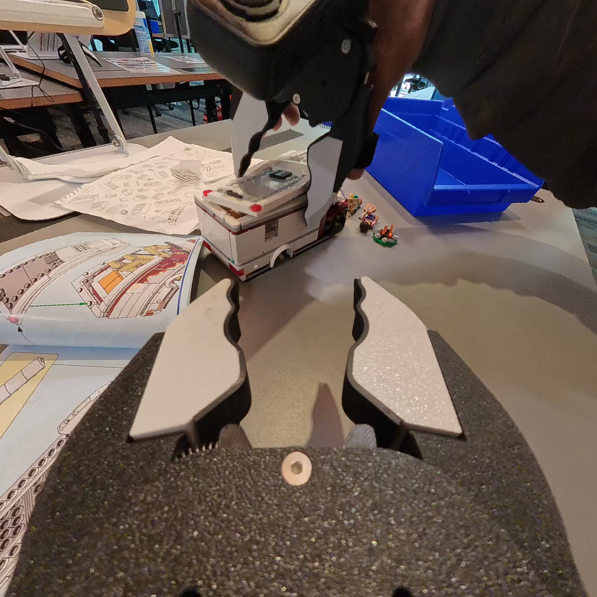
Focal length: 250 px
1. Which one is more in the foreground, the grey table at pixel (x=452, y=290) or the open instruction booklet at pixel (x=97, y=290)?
The open instruction booklet.
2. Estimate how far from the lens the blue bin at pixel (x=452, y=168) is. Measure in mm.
515mm.
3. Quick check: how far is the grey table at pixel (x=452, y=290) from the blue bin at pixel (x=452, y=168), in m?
0.378m.
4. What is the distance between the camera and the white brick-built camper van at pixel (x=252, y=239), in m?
0.223m.
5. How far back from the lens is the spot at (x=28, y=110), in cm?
108.4cm.
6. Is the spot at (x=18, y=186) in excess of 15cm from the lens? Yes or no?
Yes.
